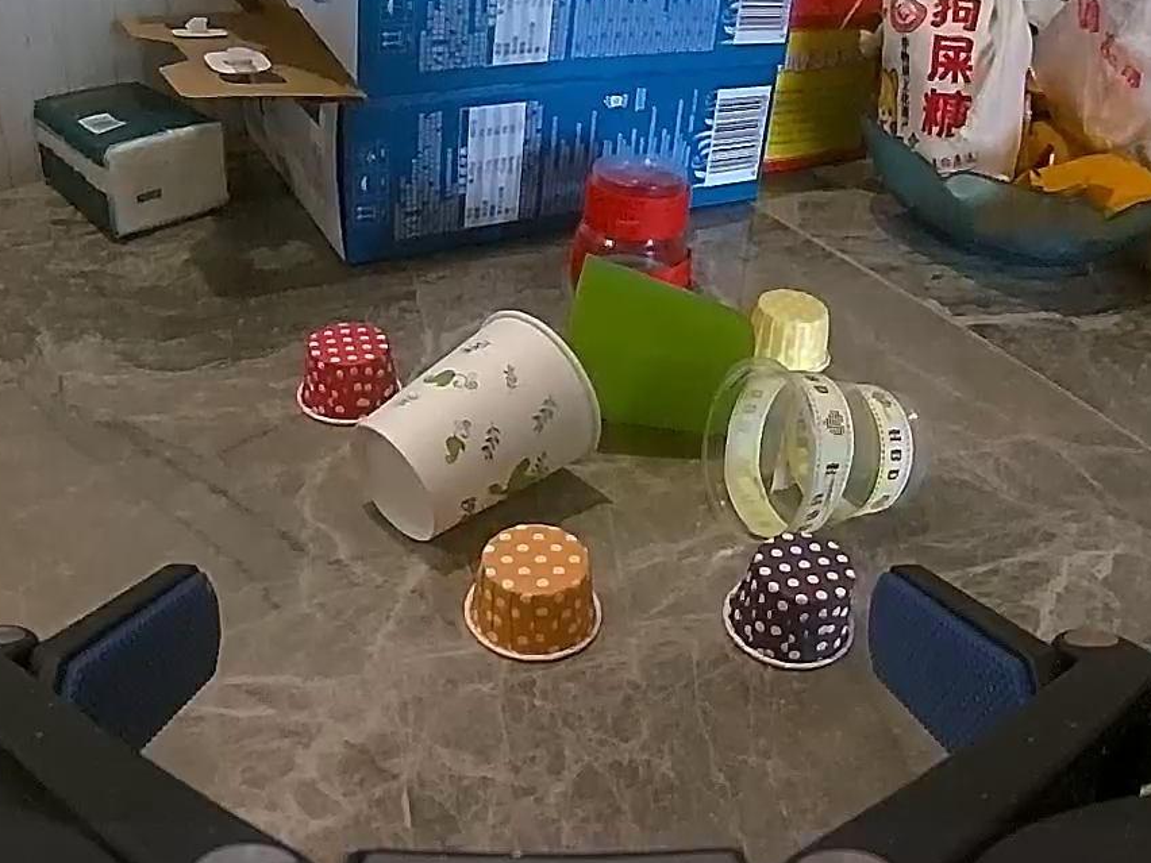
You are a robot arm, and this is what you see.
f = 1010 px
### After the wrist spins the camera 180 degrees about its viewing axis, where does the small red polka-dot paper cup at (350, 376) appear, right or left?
Right

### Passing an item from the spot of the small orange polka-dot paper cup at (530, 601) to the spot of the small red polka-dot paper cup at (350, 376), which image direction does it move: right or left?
Left

